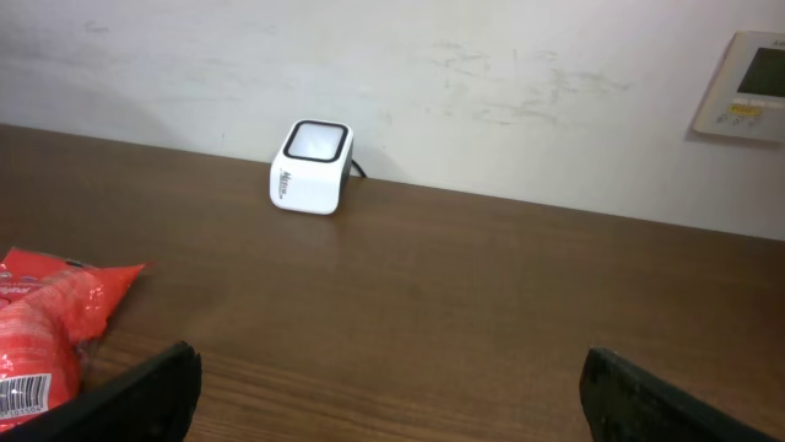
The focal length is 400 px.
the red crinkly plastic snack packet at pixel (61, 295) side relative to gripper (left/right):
Left.
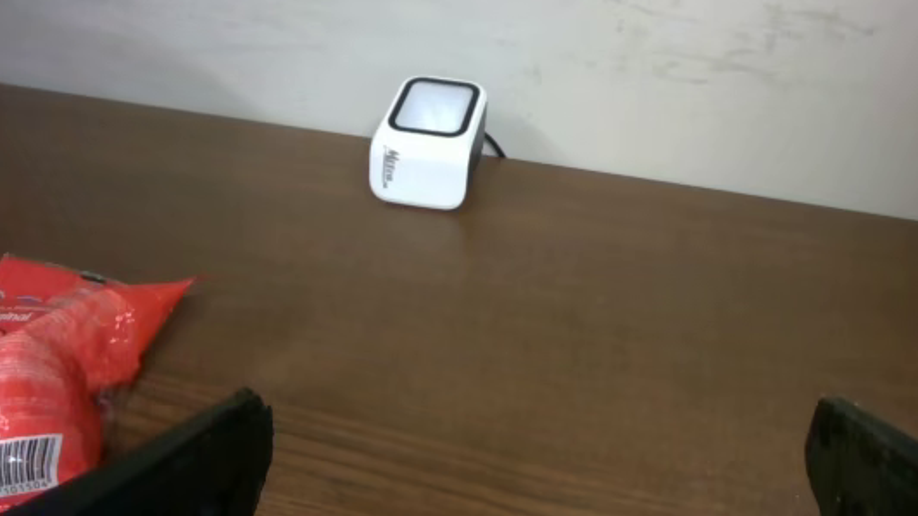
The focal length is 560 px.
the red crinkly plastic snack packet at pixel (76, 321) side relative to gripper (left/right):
Left.
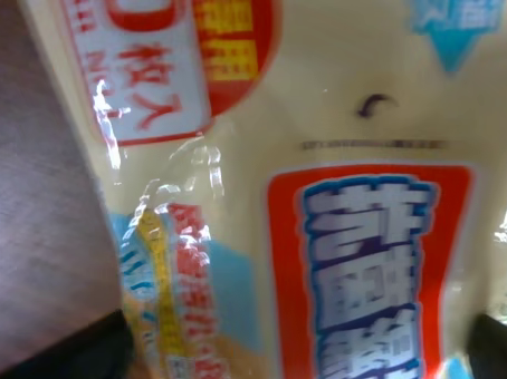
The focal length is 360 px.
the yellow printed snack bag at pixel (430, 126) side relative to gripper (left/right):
Right.
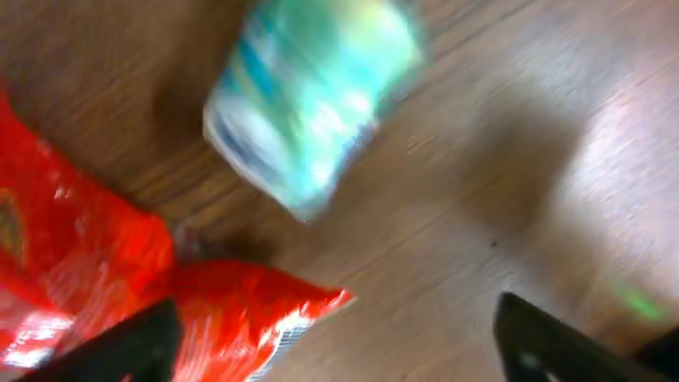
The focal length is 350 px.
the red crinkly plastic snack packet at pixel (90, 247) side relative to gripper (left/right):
Left.
